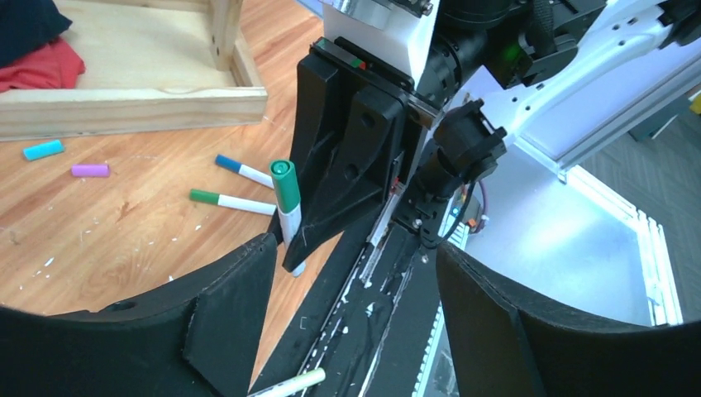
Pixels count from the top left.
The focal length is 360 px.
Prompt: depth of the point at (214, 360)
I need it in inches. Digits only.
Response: 3.4

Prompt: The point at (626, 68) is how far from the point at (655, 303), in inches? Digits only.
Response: 16.7

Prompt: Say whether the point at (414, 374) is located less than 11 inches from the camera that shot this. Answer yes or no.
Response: no

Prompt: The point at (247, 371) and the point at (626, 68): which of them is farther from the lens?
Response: point at (626, 68)

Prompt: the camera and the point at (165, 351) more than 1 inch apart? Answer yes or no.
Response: yes

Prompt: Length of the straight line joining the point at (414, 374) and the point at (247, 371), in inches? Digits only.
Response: 12.7

